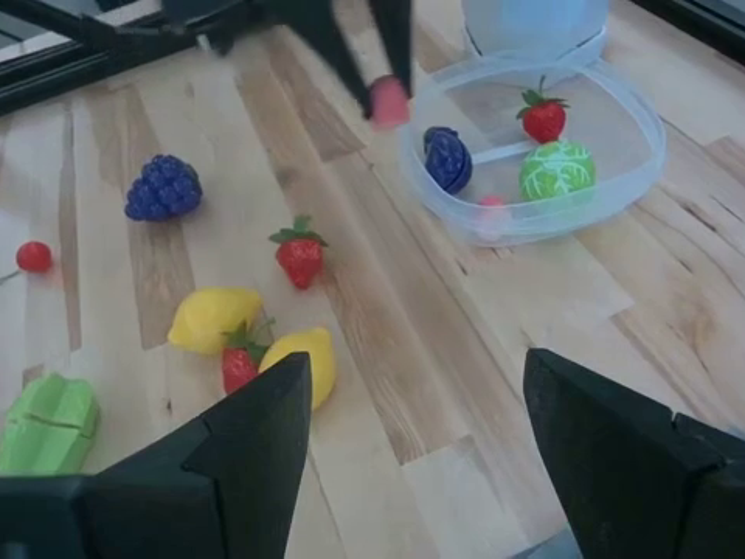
If the lone red strawberry at (298, 255) were spun around to face directly away from the tiny red cherry at (31, 255), which side of the picture would it be facing, left or right? Answer: Right
From the camera's view, to sweep the tiny red cherry at (31, 255) away from the gripper, do you sweep to the left? Answer: Yes
